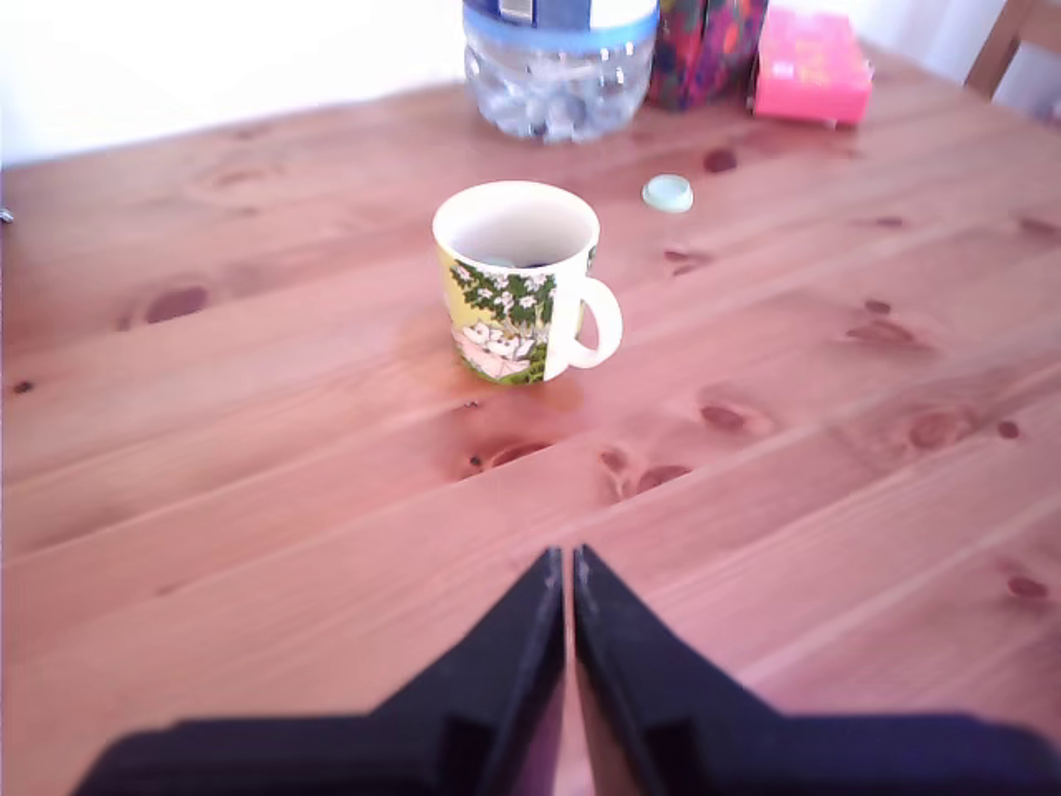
Question: Estimate where the tree-printed coffee cup is relative to the camera in 3D, returning x, y, z in centimeters with axes x forward, y left, z up.
Answer: 41.6, 1.0, 9.1

